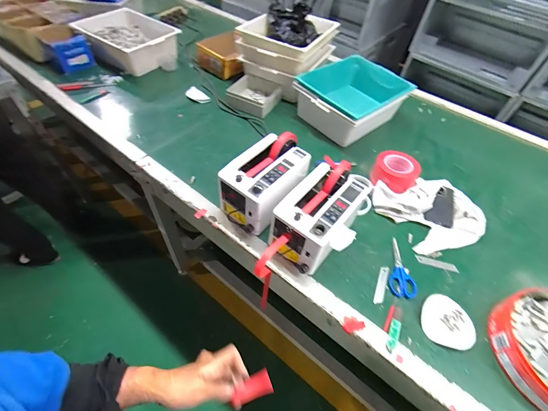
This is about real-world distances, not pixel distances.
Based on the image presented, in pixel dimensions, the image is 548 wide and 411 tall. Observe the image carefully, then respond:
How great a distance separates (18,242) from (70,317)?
0.412 metres

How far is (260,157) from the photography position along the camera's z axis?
71.9 cm

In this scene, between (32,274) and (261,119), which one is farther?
(32,274)

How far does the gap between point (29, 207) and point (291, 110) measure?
1422mm

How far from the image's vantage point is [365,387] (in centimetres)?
101.8

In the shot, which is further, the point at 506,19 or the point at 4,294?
the point at 4,294

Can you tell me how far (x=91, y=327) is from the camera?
4.415 ft

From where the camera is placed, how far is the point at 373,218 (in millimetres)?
792

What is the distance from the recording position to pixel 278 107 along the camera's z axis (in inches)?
42.40

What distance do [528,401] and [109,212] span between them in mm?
1738

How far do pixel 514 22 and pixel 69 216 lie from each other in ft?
7.505

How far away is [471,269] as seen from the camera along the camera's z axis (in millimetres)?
696

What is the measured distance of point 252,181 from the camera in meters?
0.657

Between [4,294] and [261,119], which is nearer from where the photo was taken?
[261,119]

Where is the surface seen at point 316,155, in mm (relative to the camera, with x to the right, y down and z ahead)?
(152, -182, 1021)

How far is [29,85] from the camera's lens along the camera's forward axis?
3.381 ft

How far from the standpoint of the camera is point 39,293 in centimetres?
135.2

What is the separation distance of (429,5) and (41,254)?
213.6cm

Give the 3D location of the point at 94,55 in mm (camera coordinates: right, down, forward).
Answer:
(-681, -570, 1071)

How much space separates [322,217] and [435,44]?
4.438 feet

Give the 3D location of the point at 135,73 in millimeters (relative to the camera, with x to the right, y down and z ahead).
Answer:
(-553, -527, 1128)

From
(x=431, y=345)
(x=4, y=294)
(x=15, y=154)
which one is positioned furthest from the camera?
(x=4, y=294)

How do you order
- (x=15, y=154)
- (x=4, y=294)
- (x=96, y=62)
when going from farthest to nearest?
(x=4, y=294), (x=96, y=62), (x=15, y=154)
